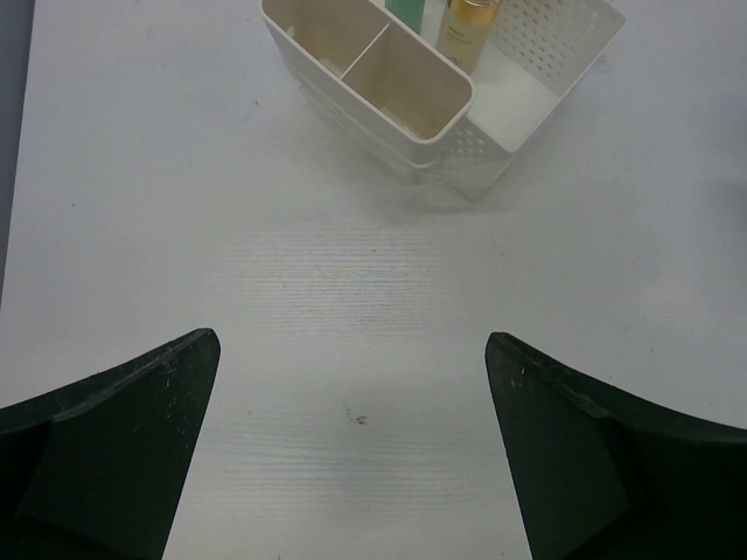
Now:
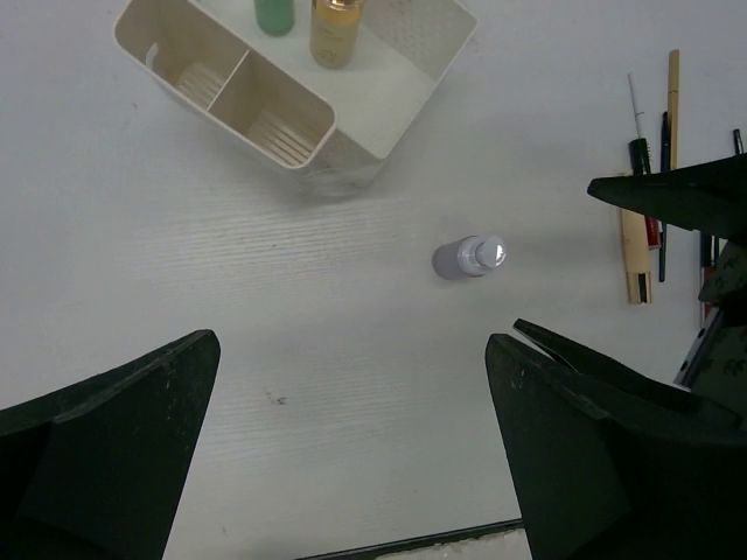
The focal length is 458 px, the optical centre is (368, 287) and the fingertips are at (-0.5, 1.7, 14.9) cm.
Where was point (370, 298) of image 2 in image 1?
[471, 319]
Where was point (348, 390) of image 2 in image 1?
[435, 419]
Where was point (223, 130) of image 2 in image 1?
[351, 103]
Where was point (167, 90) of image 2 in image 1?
[302, 59]
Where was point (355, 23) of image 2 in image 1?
[487, 25]
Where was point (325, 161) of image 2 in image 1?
[446, 153]
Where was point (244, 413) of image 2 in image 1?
[319, 427]
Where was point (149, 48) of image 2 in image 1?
[288, 28]
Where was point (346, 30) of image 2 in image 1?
[477, 32]
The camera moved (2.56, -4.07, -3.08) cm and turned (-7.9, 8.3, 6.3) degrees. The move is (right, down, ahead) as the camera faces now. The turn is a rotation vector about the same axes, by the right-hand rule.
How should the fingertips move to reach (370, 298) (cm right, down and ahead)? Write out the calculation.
Same point in image 1: (471, 319)
Lens distortion: small
With the camera's turn undone = (471, 319) rotated by (7.9, -8.3, -6.3) degrees = (403, 248)
Parallax in y = 248 − 298 = -50 px
Pixels from centre = 248 − 287 = -39 px
Depth = (focal length × move down − pixels from centre × move ahead) / parallax = (458 × (-4.07) − (-39) × (-3.08)) / (-50) = (-1864.06 − 120.12) / (-50) = -1984.18 / (-50) = 39.7 cm
Right of the camera = (x − centre x) × depth / focal length = (370 − 368) × 39.7 / 458 = 0.2 cm
Down from the camera = (y − centre y) × depth / focal length = (298 − 287) × 39.7 / 458 = 1.0 cm
From the fingertips = (right, down, depth) − fingertips = (0.2, 1.0, 39.7) − (-0.5, 1.7, 14.9) = (0.7, -0.7, 24.8) cm
Is that point where the fingertips would close? no
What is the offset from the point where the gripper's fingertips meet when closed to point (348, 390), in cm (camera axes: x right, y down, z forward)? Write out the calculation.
Same point in image 1: (435, 419)
Lens distortion: small
With the camera's turn undone = (435, 419) rotated by (7.9, -8.3, -6.3) degrees = (377, 347)
Parallax in y = 347 − 390 = -43 px
Pixels from centre = 347 − 287 = 60 px
Depth = (focal length × move down − pixels from centre × move ahead) / parallax = (458 × (-4.07) − 60 × (-3.08)) / (-43) = (-1864.06 − (-184.8)) / (-43) = -1679.26 / (-43) = 39.1 cm
Right of the camera = (x − centre x) × depth / focal length = (348 − 368) × 39.1 / 458 = -1.7 cm
Down from the camera = (y − centre y) × depth / focal length = (390 − 287) × 39.1 / 458 = 8.8 cm
From the fingertips = (right, down, depth) − fingertips = (-1.7, 8.8, 39.1) − (-0.5, 1.7, 14.9) = (-1.2, 7.1, 24.2) cm
Is that point where the fingertips would close? no
